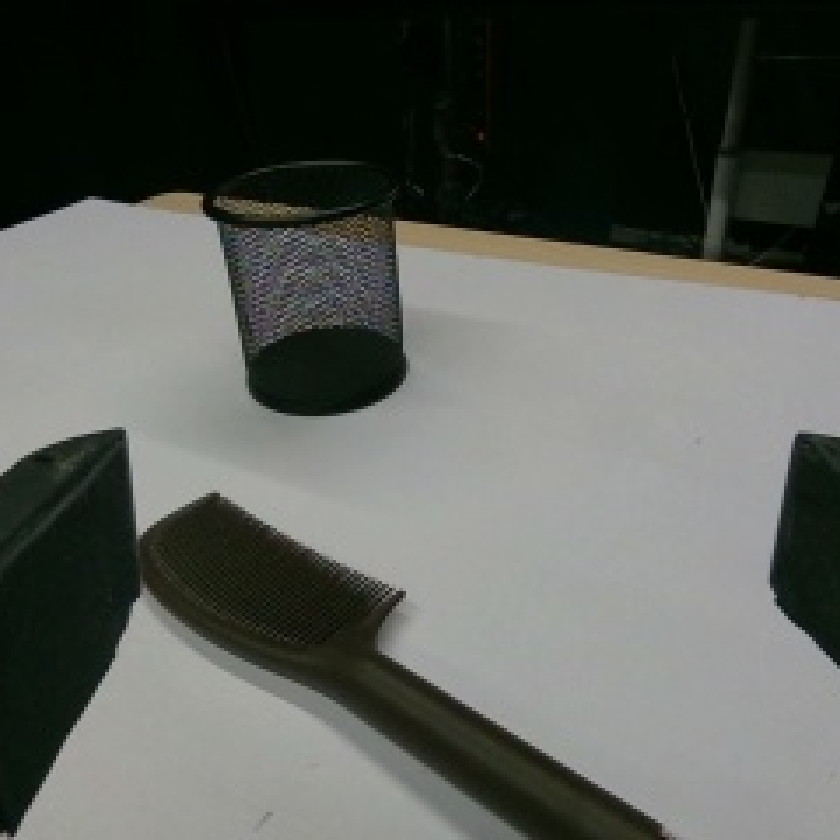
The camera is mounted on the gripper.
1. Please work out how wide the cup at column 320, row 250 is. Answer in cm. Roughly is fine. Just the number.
8
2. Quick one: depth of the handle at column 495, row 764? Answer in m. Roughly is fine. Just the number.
0.19
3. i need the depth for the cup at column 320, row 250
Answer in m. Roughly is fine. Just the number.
0.32
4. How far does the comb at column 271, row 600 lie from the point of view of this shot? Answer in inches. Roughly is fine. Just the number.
10
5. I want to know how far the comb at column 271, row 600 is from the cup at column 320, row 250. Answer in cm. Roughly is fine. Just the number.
15
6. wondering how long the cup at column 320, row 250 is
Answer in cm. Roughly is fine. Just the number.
13
